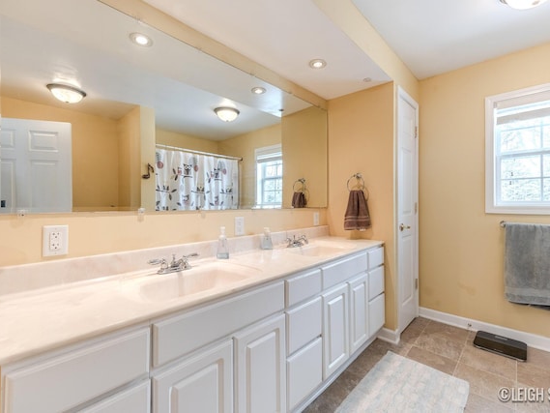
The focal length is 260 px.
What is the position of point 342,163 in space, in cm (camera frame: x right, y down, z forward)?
(65, -40, 244)

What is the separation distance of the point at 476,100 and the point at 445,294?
1.83 metres

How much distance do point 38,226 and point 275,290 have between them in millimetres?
1023

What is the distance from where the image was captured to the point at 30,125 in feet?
3.65

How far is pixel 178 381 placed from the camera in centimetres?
90

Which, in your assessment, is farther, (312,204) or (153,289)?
(312,204)

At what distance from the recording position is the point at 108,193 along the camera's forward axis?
132 cm

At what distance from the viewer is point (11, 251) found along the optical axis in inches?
41.6

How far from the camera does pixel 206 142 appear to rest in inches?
69.4

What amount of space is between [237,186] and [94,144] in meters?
0.87

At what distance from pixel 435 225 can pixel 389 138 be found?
1072 mm

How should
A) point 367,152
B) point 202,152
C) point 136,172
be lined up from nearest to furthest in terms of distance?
point 136,172, point 202,152, point 367,152

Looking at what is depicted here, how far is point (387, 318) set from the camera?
2.19 metres

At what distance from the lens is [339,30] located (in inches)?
59.4

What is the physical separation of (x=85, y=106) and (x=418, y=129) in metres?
2.69

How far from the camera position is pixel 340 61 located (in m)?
1.82

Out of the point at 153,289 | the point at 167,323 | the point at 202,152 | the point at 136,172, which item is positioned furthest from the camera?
the point at 202,152

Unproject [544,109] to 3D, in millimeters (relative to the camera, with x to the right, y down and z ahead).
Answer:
(2161, -774, 1986)

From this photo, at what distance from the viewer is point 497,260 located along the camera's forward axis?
2.18m

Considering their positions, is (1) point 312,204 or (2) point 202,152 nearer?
(2) point 202,152

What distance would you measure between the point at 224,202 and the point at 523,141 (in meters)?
2.51

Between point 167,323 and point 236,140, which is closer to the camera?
point 167,323

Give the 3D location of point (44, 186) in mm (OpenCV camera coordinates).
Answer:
(-964, -85, 1147)
